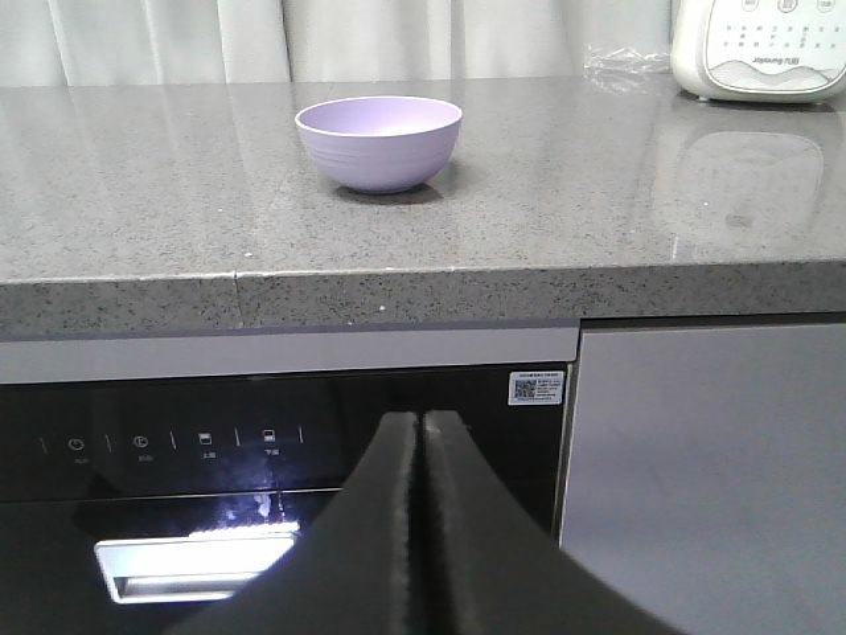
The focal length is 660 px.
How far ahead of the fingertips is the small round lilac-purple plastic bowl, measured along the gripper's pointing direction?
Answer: Approx. 0.386 m
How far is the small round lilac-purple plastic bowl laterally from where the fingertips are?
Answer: Left by 0.020 m
